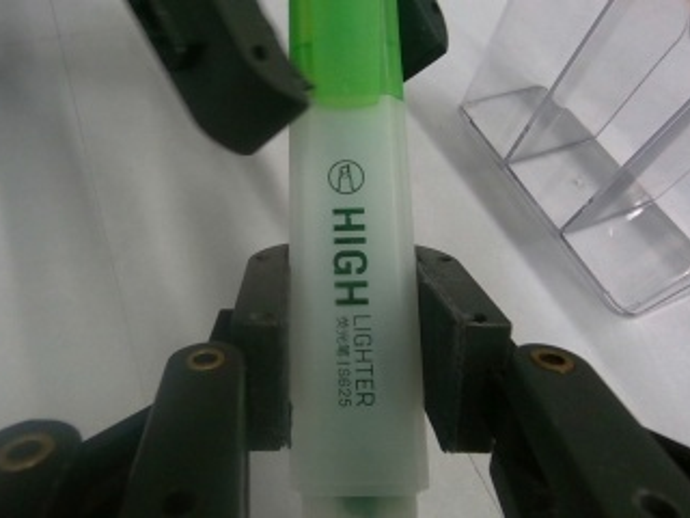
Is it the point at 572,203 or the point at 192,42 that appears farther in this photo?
the point at 572,203

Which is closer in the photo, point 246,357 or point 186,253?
point 246,357

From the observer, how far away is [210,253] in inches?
6.96

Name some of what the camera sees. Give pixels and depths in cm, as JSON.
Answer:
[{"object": "highlighter", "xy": [352, 283], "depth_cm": 7.6}]

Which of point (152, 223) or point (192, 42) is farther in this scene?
point (152, 223)

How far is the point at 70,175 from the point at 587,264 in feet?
0.71

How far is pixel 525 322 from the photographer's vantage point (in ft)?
0.61

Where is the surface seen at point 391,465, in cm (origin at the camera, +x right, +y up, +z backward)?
(0.7, -3.1, -7.1)

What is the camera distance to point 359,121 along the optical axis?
7.9cm

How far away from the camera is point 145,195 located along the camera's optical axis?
0.18 m

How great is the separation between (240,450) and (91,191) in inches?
6.58

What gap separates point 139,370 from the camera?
0.15 meters

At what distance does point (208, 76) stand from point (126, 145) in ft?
0.45

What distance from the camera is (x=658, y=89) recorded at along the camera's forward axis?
6.39 inches

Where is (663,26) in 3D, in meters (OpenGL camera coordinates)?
(0.099, 0.073, -0.154)

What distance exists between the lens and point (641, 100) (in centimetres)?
17.0

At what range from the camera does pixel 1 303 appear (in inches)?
6.03

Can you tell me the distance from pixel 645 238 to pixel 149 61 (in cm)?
24.5
